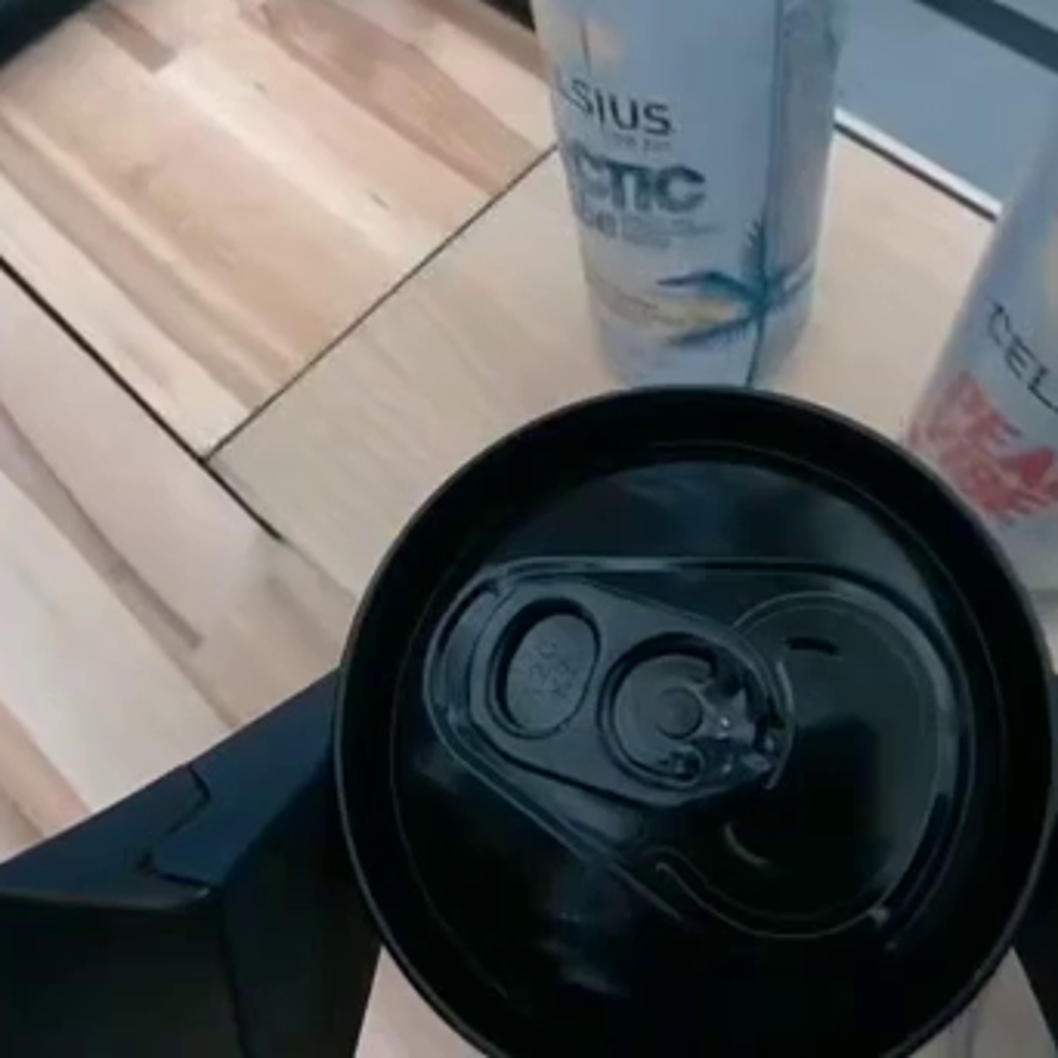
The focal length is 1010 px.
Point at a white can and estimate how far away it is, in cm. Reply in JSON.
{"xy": [685, 165], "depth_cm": 18.6}
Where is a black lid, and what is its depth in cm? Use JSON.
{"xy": [697, 719], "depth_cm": 7.7}
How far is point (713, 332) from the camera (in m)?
0.236
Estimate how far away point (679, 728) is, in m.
0.076
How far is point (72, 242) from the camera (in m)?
0.369
